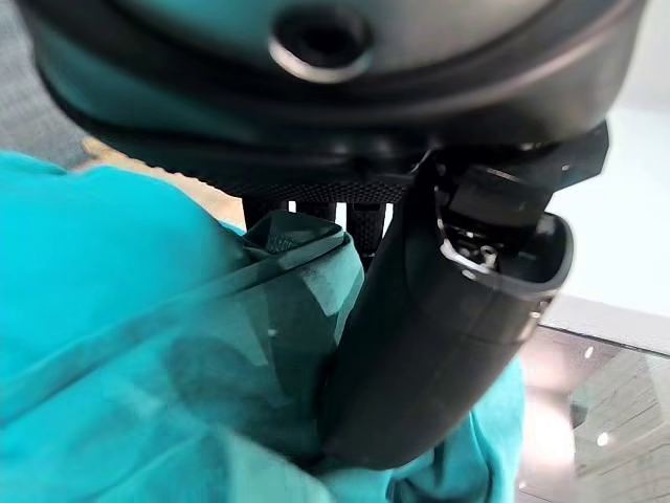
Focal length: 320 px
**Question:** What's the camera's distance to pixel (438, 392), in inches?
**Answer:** 2.6 in

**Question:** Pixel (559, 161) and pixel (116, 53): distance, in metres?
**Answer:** 0.071 m

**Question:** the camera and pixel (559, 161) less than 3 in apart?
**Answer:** Yes

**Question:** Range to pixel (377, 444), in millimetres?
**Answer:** 73 mm

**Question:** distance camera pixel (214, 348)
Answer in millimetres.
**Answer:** 78 mm

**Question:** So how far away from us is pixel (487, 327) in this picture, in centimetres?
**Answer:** 5.7 cm

